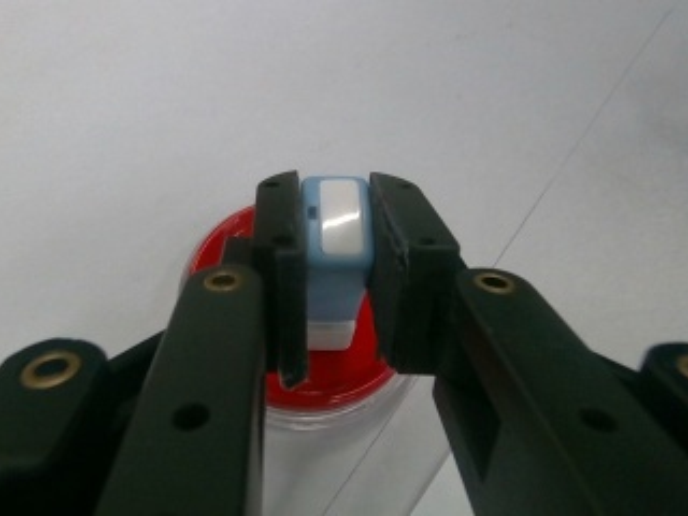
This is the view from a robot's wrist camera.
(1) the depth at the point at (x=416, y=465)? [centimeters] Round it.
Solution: It's 14cm away.
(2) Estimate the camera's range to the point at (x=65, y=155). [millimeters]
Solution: The camera is 177mm from the point at (x=65, y=155).
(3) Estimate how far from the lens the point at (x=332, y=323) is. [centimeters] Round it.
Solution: The camera is 12cm from the point at (x=332, y=323).
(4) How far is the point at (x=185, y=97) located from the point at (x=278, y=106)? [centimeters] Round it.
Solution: ~4cm
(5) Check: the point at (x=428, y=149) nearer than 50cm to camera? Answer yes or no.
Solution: yes
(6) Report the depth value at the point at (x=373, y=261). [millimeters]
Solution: Depth: 102mm.
